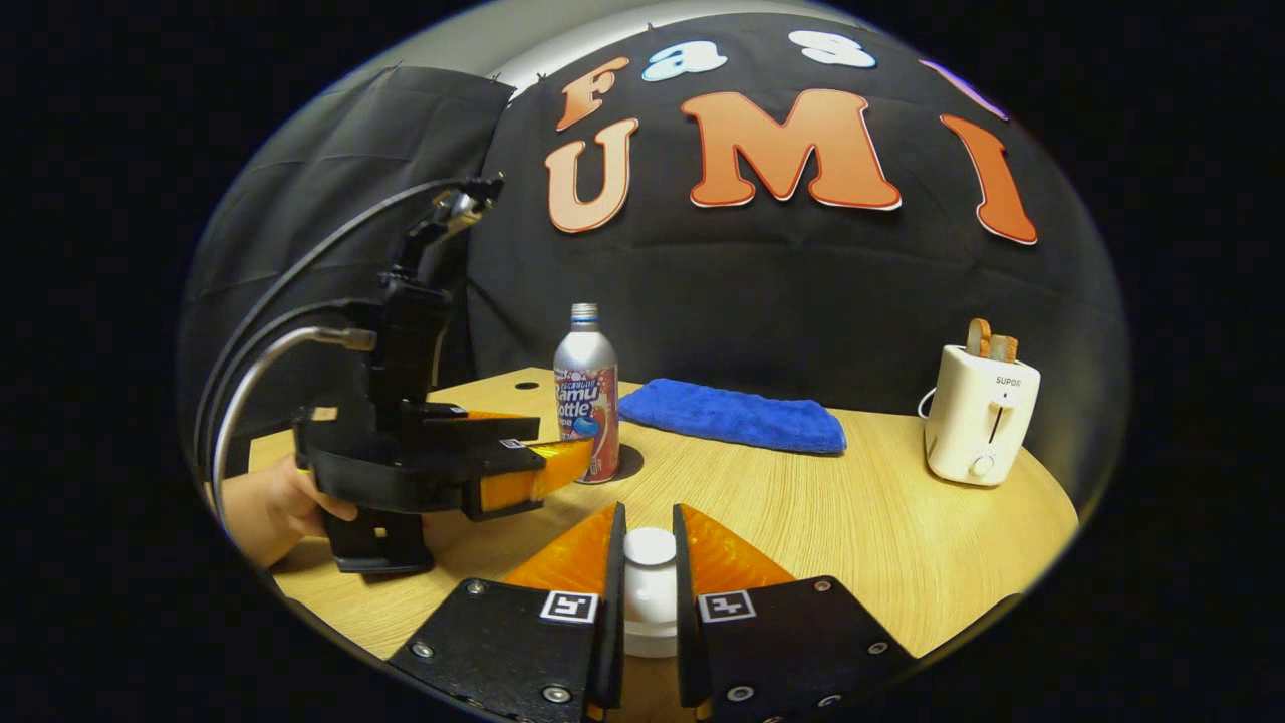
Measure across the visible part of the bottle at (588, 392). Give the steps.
Real size ≈ 5.9 cm
Edge pixels: (557, 395), (618, 391)
Apparent size = √((618 − 557)² + (395 − 391)²) = 61 px
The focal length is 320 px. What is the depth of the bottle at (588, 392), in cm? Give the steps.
Depth = focal length × real size / apparent size = 320 × 5.9 / 61 = 31.0 cm
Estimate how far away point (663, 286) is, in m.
0.601
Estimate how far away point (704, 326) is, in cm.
58.0
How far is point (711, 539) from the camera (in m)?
0.111
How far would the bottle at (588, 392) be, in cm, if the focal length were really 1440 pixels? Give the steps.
Depth = focal length × real size / apparent size = 1440 × 5.9 / 61 = 139.3 cm
